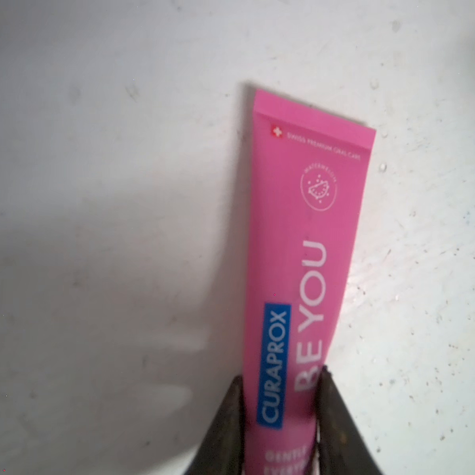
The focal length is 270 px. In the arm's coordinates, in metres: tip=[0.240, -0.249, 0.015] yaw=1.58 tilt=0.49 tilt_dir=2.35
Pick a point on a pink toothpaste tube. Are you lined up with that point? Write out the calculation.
Pink toothpaste tube: pixel (310, 230)
Going straight down, the gripper lands at: (277, 383)
Error right in the picture: about 0.008 m
Error up in the picture: about 0.052 m
Picture right, in the arm's axes = (cos(yaw), sin(yaw)) = (cos(1.58), sin(1.58)) = (-0.009, 1.000)
Picture up, in the arm's axes = (-sin(yaw), cos(yaw)) = (-1.000, -0.009)
Move = error right * picture right + error up * picture up = 0.008 * (-0.009, 1.000) + 0.052 * (-1.000, -0.009) = (-0.052, 0.008) m
Goal = tip + move = (0.240, -0.249) + (-0.052, 0.008) = (0.188, -0.241) m
Distance to move = sqrt((-0.052)^2 + 0.008^2) = 0.053 m
Lined up (within 0.02 m)? 0.053 >= 0.02, so no
